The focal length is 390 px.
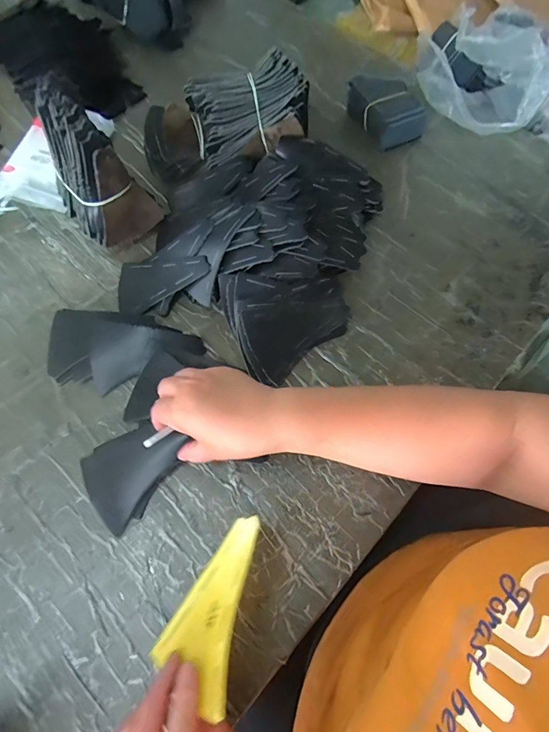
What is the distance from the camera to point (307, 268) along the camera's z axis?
46.3 centimetres

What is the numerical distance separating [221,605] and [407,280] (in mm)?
402

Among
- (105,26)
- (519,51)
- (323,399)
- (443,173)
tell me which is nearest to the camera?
(323,399)

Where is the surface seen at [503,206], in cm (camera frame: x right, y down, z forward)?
(31.4, -21.9, 54.0)

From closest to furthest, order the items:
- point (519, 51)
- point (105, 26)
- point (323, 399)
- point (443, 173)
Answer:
point (323, 399)
point (519, 51)
point (443, 173)
point (105, 26)

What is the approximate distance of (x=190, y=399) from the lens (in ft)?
1.074

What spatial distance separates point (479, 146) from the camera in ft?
1.886

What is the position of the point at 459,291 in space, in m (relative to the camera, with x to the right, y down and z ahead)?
(0.228, -0.091, 0.485)

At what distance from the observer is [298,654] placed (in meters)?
0.395

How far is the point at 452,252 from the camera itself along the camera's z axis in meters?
0.508

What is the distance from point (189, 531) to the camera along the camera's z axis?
0.377 metres

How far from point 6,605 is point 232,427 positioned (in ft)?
0.865

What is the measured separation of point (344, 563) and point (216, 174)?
1.598 ft

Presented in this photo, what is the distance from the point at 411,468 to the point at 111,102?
668 mm

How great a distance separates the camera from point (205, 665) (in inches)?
10.90

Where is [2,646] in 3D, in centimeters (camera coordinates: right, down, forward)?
(-23.5, 24.2, 34.0)

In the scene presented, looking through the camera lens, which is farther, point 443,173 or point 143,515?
point 443,173

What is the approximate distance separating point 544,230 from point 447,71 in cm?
26.5

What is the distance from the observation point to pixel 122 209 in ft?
1.564

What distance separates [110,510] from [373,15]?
33.54 inches

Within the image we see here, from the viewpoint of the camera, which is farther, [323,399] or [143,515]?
[143,515]

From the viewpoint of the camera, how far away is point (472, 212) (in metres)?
0.539
